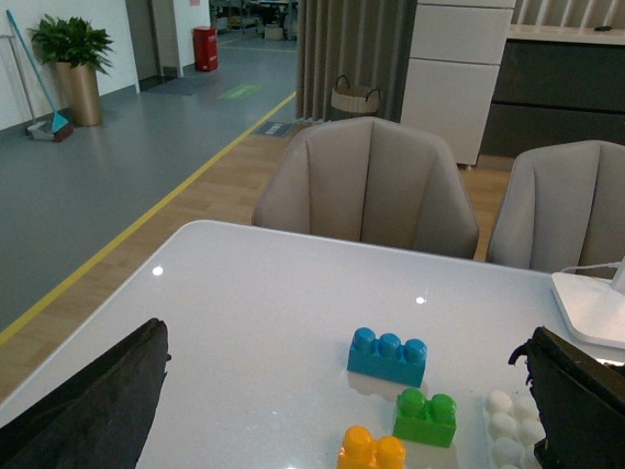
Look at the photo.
1. Find the blue block. Give the pixel, then the depth in metres. Write "unknown" for anything that's not in the picture.
column 387, row 356, 0.540 meters
2. What is the depth value of the spot at pixel column 65, row 365? I need it in metres.
Looks like 0.565 meters.
3. Pick the farther one: the spot at pixel column 92, row 466 or the spot at pixel column 304, row 172.
Looks like the spot at pixel column 304, row 172.
4. Where in the image do you see a green block, and how far from the camera (in metres)? Write "unknown" for anything that's not in the picture.
column 426, row 419, 0.464 meters
5. Locate the yellow block and estimate the distance from the camera (metres). Write "unknown" for anything that's not in the picture.
column 371, row 460, 0.417 meters
